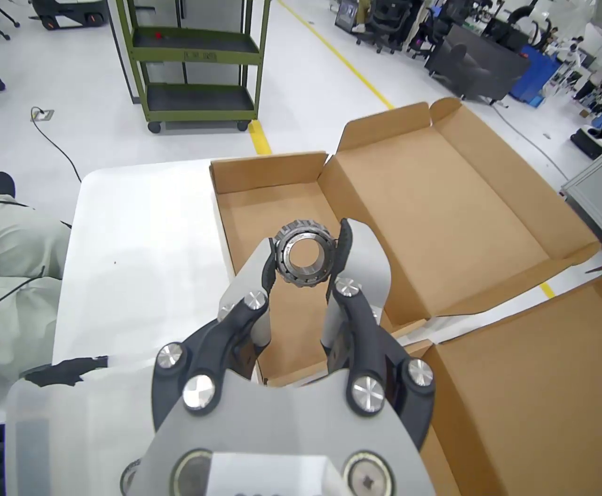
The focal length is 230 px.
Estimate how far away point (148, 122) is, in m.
1.37
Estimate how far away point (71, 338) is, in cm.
25.5
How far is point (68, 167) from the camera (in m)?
1.09
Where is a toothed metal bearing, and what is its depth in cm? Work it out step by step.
Pixel: (295, 231)
Opposite edges: (303, 220), (306, 286)
Size in pixels = sqrt((306 - 303)^2 + (286 - 220)^2) = 66 px
Physical size ≈ 3.6 cm
Depth = focal length * physical size / size in pixels = 230 * 3.6 / 66 = 12.5 cm
